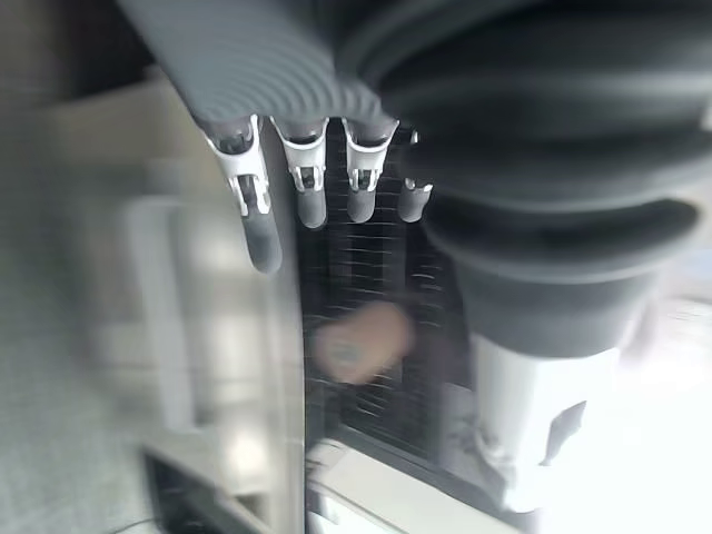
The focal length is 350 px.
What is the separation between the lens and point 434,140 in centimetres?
6.4

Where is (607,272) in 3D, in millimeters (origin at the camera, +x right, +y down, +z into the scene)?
(58, -4, 80)

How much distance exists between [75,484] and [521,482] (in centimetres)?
83.7

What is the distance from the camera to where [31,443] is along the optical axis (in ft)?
1.952

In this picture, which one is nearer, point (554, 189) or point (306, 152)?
point (554, 189)

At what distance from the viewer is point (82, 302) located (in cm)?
62.9

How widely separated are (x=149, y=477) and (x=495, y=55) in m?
1.002

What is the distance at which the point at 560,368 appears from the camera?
120mm

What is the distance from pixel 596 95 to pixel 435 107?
25mm

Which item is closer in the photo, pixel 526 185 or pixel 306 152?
pixel 526 185

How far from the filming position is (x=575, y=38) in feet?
0.164

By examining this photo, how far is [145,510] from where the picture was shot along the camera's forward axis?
2.595ft

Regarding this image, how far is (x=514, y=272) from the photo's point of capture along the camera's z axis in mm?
87

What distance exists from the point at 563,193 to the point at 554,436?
178 mm

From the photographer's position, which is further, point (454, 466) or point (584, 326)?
point (454, 466)

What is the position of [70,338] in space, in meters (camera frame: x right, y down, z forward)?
(-0.518, 0.091, 0.622)

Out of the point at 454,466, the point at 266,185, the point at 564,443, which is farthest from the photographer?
the point at 454,466

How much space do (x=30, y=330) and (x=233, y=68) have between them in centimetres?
73.4

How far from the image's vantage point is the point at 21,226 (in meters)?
0.543

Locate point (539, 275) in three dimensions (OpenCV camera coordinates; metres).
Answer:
(0.045, -0.003, 0.086)

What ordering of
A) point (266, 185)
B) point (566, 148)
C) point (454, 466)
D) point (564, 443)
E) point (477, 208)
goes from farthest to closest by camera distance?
point (454, 466)
point (564, 443)
point (266, 185)
point (477, 208)
point (566, 148)

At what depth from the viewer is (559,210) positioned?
7.2cm

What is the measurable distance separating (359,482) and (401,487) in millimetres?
77
